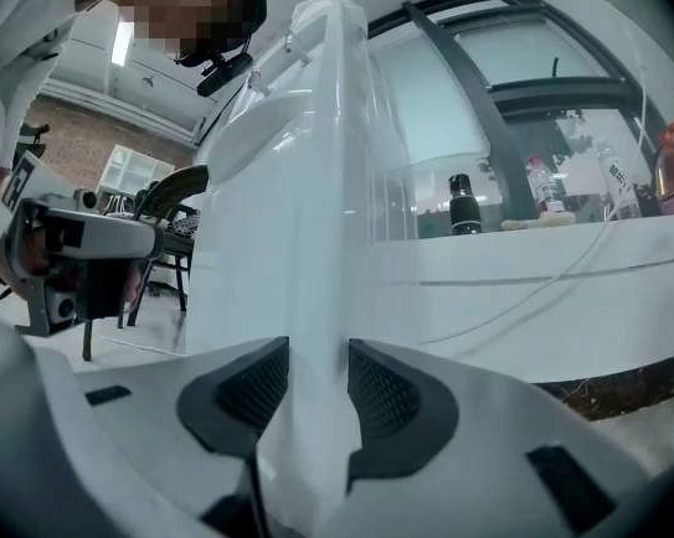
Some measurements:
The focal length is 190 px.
What's the camera depth reading for the point at [430, 96] (millimeters)?
=> 671 mm
Tell me the distance from the viewpoint to the point at [451, 166]. [millimeters]
=> 647 mm
What's the depth of the point at [205, 135] in this frame (millimeters)?
=> 2322 mm
In terms of depth, which comes first from the camera: the point at [459, 310] or the point at [171, 130]?
=> The point at [459, 310]
What's the 3D distance the point at [459, 310] to the point at [171, 130] (millimeters)?
=> 3943 mm
